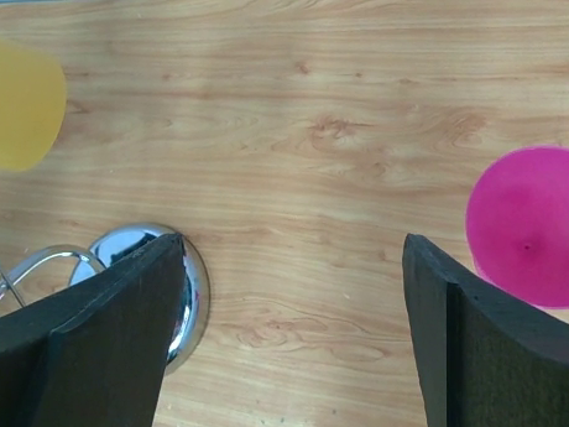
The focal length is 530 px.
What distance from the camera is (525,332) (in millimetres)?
79

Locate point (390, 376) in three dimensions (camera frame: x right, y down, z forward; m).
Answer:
(0.086, 0.131, 0.432)

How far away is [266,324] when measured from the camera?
18.65 inches

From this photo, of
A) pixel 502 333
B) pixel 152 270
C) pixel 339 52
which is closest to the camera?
pixel 502 333

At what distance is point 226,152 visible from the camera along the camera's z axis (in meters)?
0.516

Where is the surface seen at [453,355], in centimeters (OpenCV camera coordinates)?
(3.1, 2.6, 9.6)

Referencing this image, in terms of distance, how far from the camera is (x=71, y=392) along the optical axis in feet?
0.277

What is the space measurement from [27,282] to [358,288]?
346 mm

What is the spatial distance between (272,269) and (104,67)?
0.981 ft

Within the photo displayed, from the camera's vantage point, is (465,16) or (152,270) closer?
(152,270)

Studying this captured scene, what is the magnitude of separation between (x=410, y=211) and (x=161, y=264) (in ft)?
1.143

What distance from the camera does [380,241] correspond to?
45.3 cm

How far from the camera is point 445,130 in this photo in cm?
45.0

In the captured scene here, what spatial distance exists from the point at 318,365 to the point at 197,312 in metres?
0.117

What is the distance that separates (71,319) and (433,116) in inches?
16.33

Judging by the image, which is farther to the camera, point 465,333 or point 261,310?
point 261,310

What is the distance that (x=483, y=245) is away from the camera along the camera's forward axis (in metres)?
0.274

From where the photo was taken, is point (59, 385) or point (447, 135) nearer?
point (59, 385)

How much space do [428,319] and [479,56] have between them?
39.7 cm

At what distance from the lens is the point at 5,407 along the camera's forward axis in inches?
2.63

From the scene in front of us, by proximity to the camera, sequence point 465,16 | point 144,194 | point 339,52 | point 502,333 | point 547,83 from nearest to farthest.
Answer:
point 502,333, point 547,83, point 465,16, point 339,52, point 144,194

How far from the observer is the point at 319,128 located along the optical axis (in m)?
0.489

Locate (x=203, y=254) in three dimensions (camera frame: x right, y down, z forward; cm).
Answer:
(-7.5, 3.7, 50.6)
